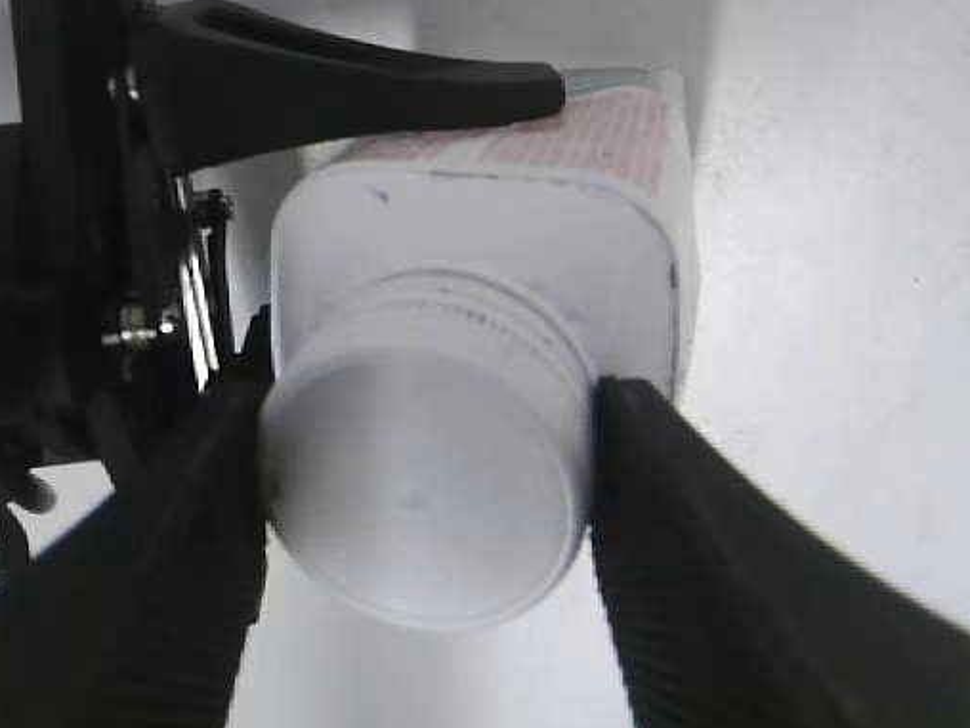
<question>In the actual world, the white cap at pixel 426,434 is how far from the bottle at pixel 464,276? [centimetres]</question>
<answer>2.1</answer>
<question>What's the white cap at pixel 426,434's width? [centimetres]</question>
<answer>3.7</answer>
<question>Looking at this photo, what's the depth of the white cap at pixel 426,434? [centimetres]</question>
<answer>10.1</answer>
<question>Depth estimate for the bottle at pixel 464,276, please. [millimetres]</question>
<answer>112</answer>
